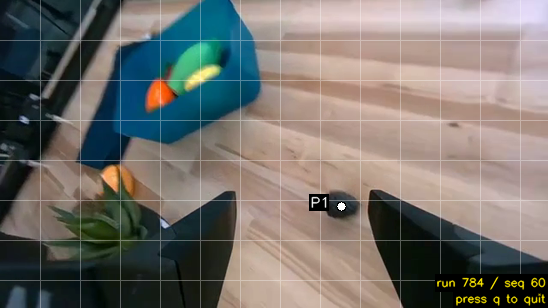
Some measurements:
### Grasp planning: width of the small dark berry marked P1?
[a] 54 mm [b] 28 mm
b

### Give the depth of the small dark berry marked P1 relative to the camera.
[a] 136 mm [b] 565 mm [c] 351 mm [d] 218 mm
d

